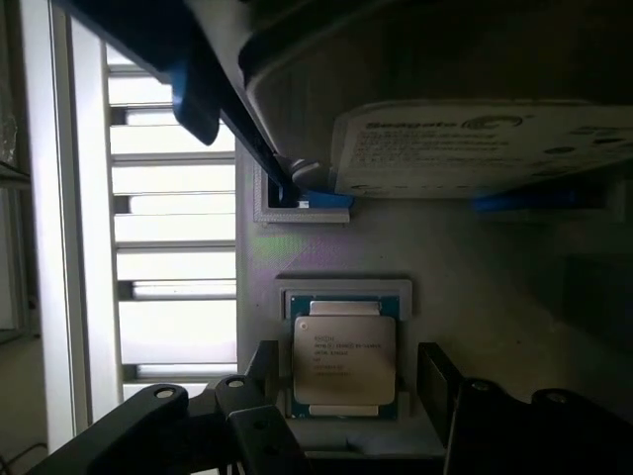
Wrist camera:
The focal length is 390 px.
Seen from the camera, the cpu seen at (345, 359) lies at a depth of 6.3in.
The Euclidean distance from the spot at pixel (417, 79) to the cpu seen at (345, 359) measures 5.3in.
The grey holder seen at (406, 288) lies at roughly 6.3in from the camera.
